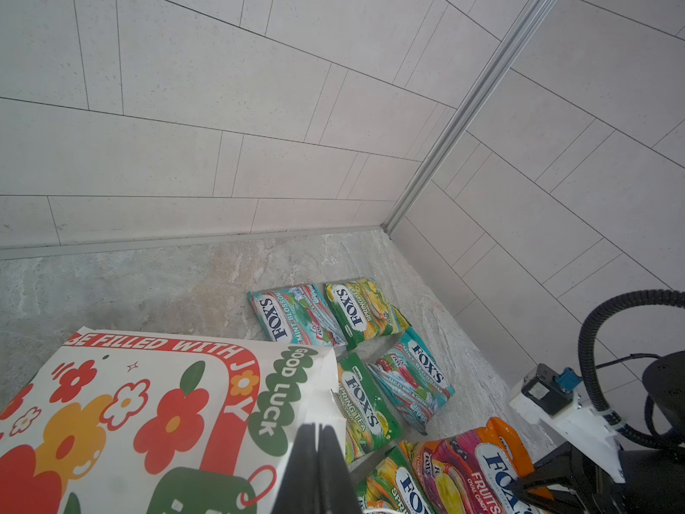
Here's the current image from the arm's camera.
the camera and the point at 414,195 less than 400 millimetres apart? No
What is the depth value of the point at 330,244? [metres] 0.716 metres
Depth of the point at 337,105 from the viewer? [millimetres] 554 millimetres
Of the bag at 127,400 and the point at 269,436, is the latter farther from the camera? No
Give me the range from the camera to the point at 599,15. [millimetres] 601 millimetres
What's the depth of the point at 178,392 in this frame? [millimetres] 127 millimetres
